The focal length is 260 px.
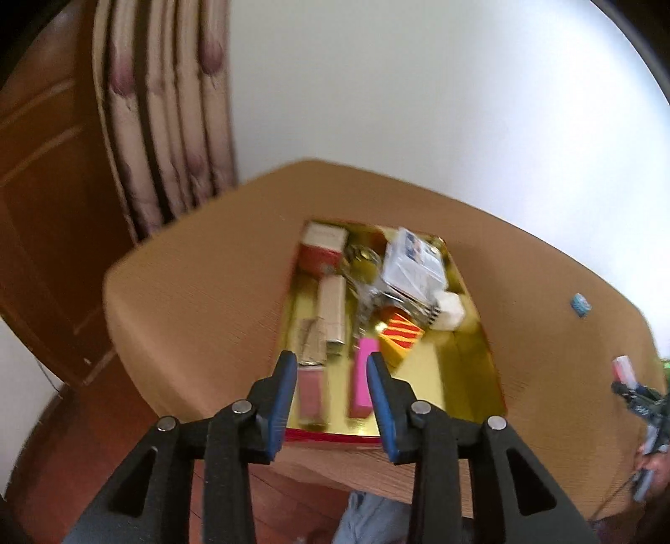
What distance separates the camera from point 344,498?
1.711 feet

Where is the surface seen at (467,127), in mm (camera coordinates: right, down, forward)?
(293, -342, 422)

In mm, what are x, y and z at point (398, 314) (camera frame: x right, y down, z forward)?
(62, 26, 231)

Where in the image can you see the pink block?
[363,378]

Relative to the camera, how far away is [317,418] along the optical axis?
0.548ft

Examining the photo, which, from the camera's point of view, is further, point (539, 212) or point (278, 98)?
point (278, 98)

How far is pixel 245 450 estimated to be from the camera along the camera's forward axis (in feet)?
0.205

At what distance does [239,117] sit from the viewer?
0.651m

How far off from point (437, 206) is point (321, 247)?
14.37 inches

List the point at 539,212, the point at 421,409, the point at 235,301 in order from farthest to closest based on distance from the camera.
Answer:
1. the point at 539,212
2. the point at 235,301
3. the point at 421,409

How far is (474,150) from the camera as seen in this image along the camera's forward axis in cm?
44.8

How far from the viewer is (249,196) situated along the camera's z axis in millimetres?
455

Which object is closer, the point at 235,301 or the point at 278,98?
the point at 235,301

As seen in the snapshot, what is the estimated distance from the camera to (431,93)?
0.407 meters

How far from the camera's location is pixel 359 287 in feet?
0.854

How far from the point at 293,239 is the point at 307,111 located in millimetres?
443

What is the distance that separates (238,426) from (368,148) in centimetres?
64.6

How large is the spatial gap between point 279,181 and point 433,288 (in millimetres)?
411
